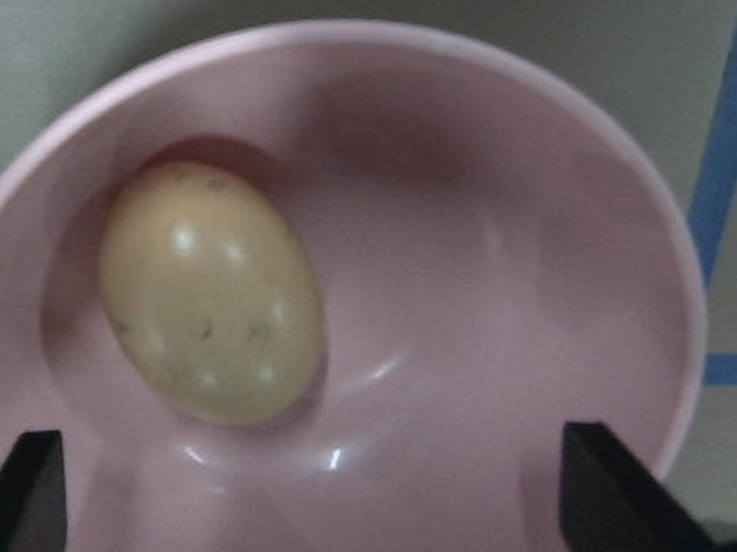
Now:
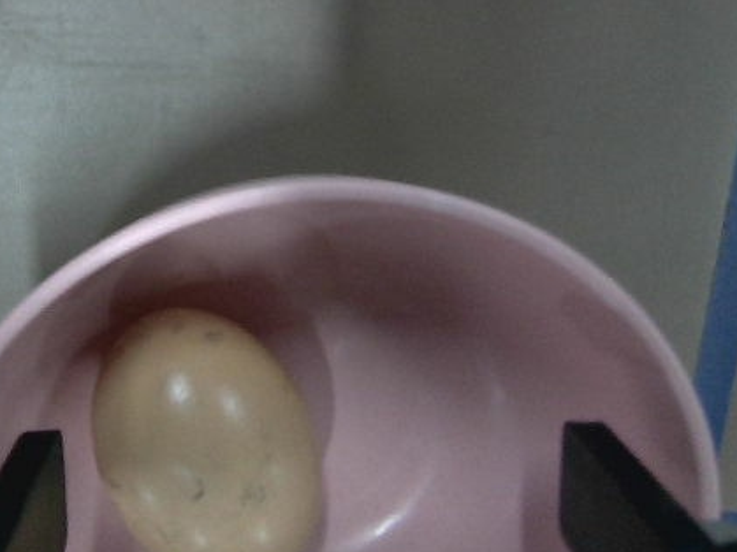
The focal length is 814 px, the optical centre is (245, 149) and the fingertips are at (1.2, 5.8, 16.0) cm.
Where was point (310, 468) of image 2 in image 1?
[311, 311]
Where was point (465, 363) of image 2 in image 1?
[467, 218]
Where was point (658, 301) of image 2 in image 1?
[657, 149]
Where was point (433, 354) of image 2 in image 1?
[435, 209]
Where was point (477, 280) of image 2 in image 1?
[481, 132]
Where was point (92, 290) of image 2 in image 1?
[92, 142]
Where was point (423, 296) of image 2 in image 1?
[424, 150]
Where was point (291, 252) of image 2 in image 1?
[291, 104]
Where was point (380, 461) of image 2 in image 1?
[380, 309]
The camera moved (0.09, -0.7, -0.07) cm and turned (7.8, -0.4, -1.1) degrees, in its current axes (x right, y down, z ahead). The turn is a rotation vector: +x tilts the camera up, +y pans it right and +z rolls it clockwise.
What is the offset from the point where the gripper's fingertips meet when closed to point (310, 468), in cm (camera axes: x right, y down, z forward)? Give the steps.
Same point in image 1: (311, 311)
Lens distortion: small
Corrected for the turn = (311, 311) rotated by (-7.8, 0.4, 1.1) degrees = (315, 432)
Disparity in y = 432 − 468 = -36 px
Pixels from centre = 432 − 149 = 283 px
Depth = (focal length × move down − pixels from centre × move ahead) ÷ disparity = (814 × (-0.7) − 283 × (-0.07)) ÷ (-36) = (-569.8 − (-19.81)) ÷ (-36) = -549.99 ÷ (-36) = 15.3 cm
Right of the camera = (x − centre x) × depth ÷ focal length = (310 − 245) × 15.3 ÷ 814 = 1.2 cm
Down from the camera = (y − centre y) × depth ÷ focal length = (468 − 149) × 15.3 ÷ 814 = 6.0 cm
From the fingertips = (right, down, depth) − fingertips = (1.2, 6.0, 15.3) − (1.2, 5.8, 16.0) = (0.0, 0.2, -0.7) cm
Would closing now pinch that exact spot? yes
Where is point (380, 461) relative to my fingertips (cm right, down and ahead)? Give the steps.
Same point in image 1: (380, 309)
Lens distortion: small
Corrected for the turn = (380, 309) rotated by (-7.8, 0.4, 1.1) degrees = (387, 431)
Disparity in y = 431 − 461 = -30 px
Pixels from centre = 431 − 149 = 282 px
Depth = (focal length × move down − pixels from centre × move ahead) ÷ disparity = (814 × (-0.7) − 282 × (-0.07)) ÷ (-30) = (-569.8 − (-19.74)) ÷ (-30) = -550.06 ÷ (-30) = 18.3 cm
Right of the camera = (x − centre x) × depth ÷ focal length = (380 − 245) × 18.3 ÷ 814 = 3.0 cm
Down from the camera = (y − centre y) × depth ÷ focal length = (461 − 149) × 18.3 ÷ 814 = 7.0 cm
From the fingertips = (right, down, depth) − fingertips = (3.0, 7.0, 18.3) − (1.2, 5.8, 16.0) = (1.8, 1.2, 2.3) cm
Would closing now pinch that exact spot? no
